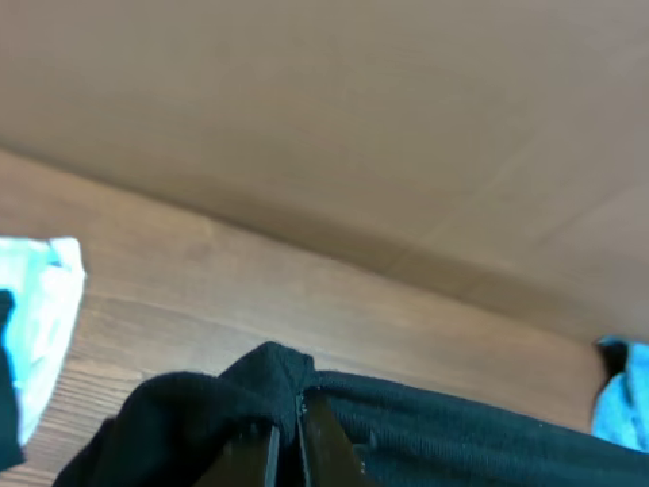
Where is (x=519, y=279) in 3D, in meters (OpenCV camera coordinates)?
(0.302, 0.056, 0.709)

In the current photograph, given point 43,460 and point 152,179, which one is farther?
point 152,179

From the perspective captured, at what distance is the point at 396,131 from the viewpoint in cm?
50.4

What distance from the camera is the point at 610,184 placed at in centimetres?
53.1

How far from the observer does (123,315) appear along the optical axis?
1.784 feet

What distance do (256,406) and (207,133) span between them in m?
0.508

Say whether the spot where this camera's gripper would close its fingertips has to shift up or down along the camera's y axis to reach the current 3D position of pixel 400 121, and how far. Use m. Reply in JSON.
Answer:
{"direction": "up", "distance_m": 0.169}

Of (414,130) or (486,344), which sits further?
(486,344)

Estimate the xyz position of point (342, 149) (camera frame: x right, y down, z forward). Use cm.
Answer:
(2.1, -11.3, 53.4)

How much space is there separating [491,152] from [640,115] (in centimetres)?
13.6

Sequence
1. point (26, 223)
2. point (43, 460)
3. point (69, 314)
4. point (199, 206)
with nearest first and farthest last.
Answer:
point (43, 460)
point (69, 314)
point (26, 223)
point (199, 206)

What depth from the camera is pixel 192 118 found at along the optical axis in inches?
20.50

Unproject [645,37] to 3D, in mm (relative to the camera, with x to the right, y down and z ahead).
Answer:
(270, -175, 392)

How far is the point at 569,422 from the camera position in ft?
2.432

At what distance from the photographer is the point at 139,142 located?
0.563m

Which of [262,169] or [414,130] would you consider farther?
[262,169]

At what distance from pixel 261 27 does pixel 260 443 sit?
43.1 centimetres

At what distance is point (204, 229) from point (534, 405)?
0.596 metres

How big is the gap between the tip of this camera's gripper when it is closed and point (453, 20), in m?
0.399

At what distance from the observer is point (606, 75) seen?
1.386ft

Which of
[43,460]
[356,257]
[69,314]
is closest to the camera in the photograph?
[43,460]

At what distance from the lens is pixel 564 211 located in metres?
0.575

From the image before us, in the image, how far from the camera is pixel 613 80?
0.427 m

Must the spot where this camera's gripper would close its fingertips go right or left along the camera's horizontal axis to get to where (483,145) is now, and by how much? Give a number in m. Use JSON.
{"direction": "right", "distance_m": 0.185}

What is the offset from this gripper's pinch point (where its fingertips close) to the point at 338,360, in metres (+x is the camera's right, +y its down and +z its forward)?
(0.028, 0.134, 0.539)

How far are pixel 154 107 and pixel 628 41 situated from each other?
0.479 metres

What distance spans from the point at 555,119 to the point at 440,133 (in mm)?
112
